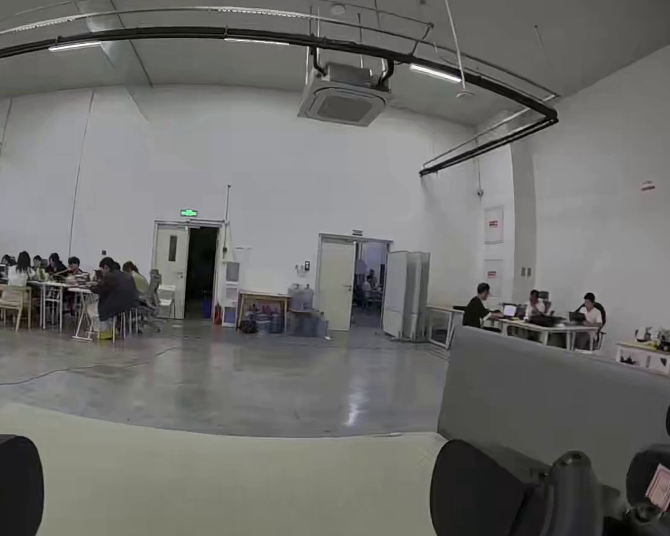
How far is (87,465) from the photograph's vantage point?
0.779 metres

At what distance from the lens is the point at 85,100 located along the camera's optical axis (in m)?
5.949

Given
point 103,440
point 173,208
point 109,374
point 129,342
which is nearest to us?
point 103,440

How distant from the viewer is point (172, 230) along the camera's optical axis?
21.889 feet

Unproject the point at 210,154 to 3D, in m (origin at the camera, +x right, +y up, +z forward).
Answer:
(-2.610, 2.521, 6.917)

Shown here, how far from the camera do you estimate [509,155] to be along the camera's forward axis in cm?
773.7

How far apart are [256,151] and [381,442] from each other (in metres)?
6.995

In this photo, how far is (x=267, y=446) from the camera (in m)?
1.218

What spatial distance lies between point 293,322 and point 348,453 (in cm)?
553.8

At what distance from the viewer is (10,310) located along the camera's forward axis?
3.696 m

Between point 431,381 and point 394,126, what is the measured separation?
6309mm

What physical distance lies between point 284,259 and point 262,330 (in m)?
1.655

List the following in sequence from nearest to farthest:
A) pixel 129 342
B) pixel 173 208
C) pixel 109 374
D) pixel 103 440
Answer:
pixel 103 440 → pixel 109 374 → pixel 129 342 → pixel 173 208

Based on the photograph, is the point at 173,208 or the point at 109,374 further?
the point at 173,208

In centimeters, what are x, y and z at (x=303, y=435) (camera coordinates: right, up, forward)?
(-18.7, -124.6, 238.2)

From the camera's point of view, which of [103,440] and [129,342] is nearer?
[103,440]

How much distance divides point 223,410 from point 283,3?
5.619m

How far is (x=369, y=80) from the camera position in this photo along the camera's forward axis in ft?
12.460

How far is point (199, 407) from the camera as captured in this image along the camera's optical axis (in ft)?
8.452

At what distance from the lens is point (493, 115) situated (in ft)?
26.204

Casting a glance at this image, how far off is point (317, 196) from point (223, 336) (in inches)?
146.68

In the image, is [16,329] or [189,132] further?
[189,132]

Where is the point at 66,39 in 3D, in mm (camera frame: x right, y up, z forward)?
(-2798, 2686, 2485)
